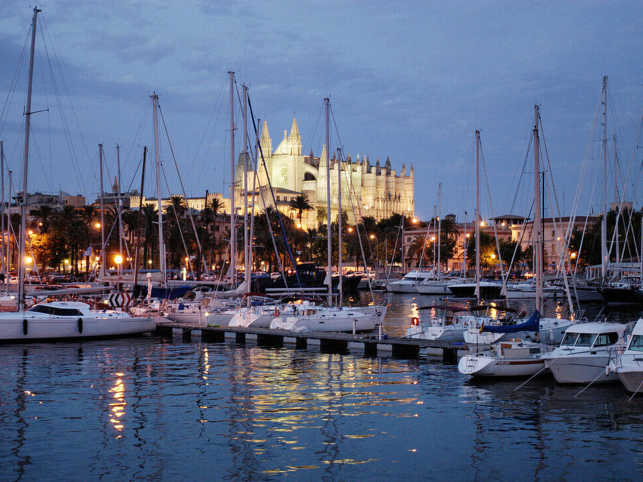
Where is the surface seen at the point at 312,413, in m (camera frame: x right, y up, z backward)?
(-0.26, -4.77, -21.39)

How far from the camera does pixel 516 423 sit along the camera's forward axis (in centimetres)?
2035

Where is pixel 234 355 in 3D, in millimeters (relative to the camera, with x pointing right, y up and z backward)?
(-3728, -4913, -33019)

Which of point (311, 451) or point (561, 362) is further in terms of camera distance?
point (561, 362)

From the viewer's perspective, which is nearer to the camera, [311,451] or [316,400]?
[311,451]

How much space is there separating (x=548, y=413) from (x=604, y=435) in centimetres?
249

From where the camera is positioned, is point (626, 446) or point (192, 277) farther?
point (192, 277)

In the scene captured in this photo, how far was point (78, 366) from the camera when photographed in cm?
2939

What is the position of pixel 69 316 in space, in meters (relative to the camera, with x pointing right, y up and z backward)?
(-11.80, -3.52, -36.04)

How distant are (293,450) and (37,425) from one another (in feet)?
23.0

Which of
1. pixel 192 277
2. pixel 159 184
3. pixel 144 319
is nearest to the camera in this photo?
pixel 144 319

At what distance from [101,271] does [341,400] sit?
102 ft

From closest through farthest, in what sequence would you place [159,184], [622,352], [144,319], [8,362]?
[622,352] < [8,362] < [144,319] < [159,184]

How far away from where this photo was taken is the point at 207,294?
45.6 m

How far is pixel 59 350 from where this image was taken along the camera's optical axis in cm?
3345

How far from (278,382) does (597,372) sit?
10.3m

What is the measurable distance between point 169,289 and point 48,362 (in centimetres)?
2395

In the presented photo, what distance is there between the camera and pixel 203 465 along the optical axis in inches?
653

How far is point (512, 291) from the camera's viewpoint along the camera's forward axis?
2772 inches

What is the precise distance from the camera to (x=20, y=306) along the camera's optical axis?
3676 centimetres

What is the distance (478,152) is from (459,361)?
90.5 feet

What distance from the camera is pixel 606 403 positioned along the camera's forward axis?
22463 mm

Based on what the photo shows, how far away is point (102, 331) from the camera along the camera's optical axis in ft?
120
